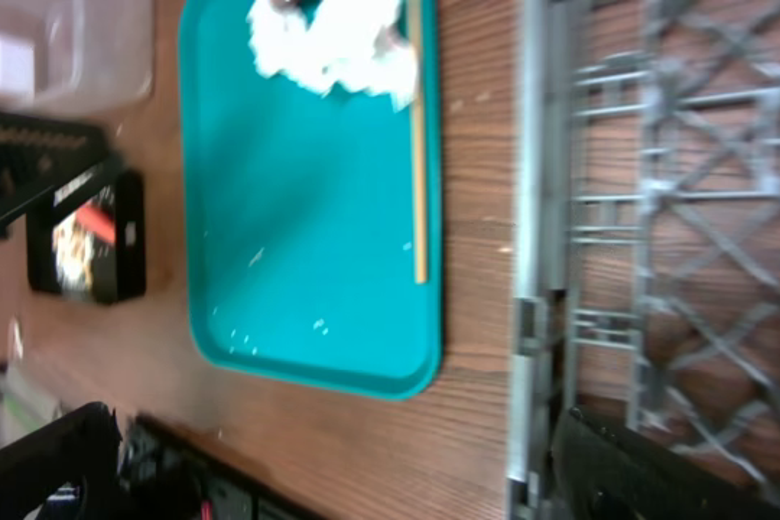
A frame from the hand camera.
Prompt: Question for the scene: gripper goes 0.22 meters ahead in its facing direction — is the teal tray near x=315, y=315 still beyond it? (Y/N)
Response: Y.

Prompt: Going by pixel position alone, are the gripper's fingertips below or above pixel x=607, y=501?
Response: Above.

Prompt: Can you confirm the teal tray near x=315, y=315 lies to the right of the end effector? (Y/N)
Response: N.

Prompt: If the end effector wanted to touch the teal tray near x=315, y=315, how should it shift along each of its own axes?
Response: 0.021 meters to the left; 0.158 meters down; 0.303 meters forward.

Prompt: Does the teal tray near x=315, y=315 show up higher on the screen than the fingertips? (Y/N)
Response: Y.

